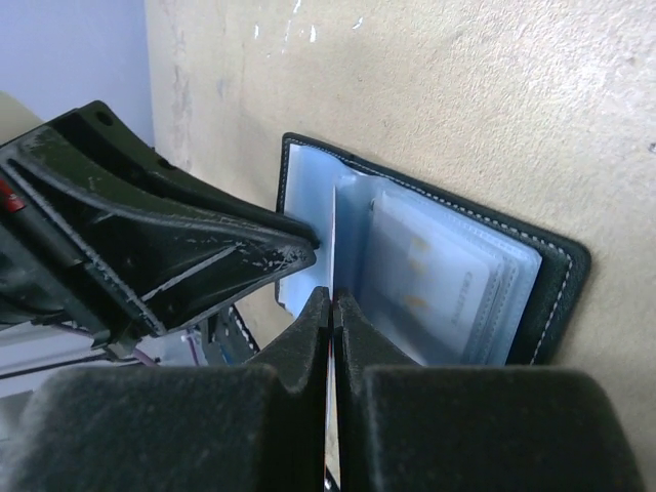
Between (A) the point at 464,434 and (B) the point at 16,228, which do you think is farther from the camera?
(B) the point at 16,228

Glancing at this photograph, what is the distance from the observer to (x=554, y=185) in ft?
0.33

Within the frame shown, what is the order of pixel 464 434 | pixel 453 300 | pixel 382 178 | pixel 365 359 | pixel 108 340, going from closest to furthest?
pixel 464 434 < pixel 365 359 < pixel 453 300 < pixel 382 178 < pixel 108 340

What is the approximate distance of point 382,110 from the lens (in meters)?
0.15

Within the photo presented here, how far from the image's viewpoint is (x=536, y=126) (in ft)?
0.34

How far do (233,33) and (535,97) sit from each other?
23.7cm

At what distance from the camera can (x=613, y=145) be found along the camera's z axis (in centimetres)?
8.8

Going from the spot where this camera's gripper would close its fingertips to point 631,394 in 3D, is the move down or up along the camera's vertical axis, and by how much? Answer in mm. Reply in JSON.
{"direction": "down", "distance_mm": 17}

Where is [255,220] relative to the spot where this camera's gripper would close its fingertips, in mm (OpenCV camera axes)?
(-36, -30, 41)

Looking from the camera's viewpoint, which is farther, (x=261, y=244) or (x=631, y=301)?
(x=261, y=244)

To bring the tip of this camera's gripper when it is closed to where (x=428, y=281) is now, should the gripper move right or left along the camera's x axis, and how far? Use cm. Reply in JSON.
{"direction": "right", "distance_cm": 3.1}

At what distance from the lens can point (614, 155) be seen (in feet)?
0.29

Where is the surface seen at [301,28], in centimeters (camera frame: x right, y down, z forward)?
(-1.6, -10.9, 19.5)

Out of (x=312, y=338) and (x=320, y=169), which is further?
(x=320, y=169)

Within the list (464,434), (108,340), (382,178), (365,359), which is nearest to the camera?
(464,434)

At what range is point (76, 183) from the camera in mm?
148

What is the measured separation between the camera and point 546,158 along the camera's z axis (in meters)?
0.10

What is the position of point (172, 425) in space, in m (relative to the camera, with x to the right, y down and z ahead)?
(-0.013, 0.014, 0.031)

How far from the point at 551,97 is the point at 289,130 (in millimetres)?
150

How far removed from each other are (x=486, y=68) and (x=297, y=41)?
0.12 metres

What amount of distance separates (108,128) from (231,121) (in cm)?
13.1

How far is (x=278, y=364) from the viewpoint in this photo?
7.8cm

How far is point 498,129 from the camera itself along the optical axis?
0.11m

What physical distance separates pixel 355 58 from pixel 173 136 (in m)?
0.39

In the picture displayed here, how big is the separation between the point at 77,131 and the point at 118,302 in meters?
0.08

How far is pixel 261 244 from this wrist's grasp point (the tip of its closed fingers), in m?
0.05

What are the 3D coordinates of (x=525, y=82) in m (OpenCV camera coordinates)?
(0.049, -0.044, 0.103)
